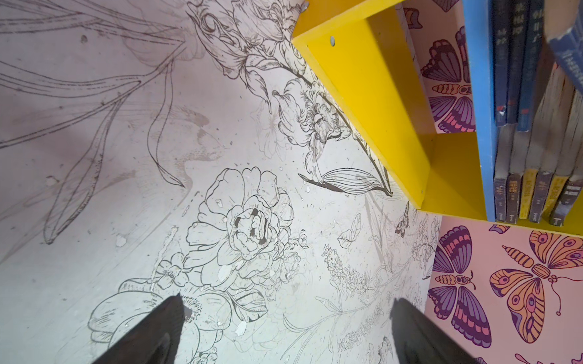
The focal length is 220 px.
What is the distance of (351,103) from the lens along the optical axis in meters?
0.29

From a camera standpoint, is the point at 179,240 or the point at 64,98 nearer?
the point at 64,98

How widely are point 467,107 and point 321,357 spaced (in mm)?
634

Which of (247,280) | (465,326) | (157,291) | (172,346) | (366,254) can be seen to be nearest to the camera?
(172,346)

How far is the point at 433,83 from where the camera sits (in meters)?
0.56

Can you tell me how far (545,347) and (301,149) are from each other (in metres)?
0.84

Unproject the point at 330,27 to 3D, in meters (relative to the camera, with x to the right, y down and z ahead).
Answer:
(0.034, -0.125, 0.195)

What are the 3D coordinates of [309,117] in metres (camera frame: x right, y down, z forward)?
(0.020, -0.067, 0.250)

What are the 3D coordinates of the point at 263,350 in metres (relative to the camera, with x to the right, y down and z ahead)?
(-0.029, 0.159, 0.223)

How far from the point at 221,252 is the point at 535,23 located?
10.95 inches

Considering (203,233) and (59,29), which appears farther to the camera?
(203,233)

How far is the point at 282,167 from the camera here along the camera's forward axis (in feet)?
0.74

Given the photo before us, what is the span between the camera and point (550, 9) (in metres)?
0.15

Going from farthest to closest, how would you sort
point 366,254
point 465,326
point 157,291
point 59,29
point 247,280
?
point 465,326 > point 366,254 > point 247,280 > point 157,291 > point 59,29

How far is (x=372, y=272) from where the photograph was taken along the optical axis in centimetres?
39.8

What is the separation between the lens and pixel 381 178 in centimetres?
39.8

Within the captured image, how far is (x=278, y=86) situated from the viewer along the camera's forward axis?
0.21m

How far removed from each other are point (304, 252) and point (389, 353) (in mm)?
416

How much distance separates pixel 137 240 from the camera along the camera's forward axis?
5.50 inches

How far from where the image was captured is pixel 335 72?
0.26 meters

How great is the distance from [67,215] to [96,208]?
0.01 metres

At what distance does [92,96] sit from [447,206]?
2.041ft

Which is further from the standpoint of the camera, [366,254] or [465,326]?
[465,326]
